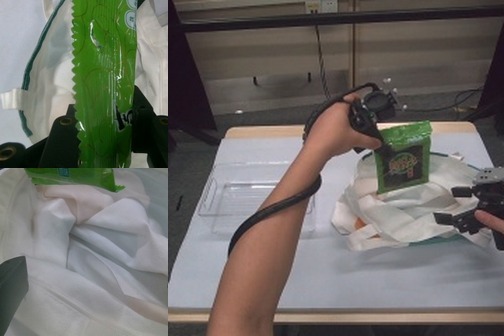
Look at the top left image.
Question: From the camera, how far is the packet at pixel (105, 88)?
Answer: It's roughly 0.07 metres from the lens.

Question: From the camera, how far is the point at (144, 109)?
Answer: It's roughly 0.08 metres from the lens.

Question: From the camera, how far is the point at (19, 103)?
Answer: It's roughly 0.19 metres from the lens.

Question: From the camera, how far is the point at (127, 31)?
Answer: It's roughly 0.08 metres from the lens.

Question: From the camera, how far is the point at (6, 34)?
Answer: It's roughly 0.35 metres from the lens.

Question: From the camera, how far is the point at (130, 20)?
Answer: It's roughly 0.08 metres from the lens.

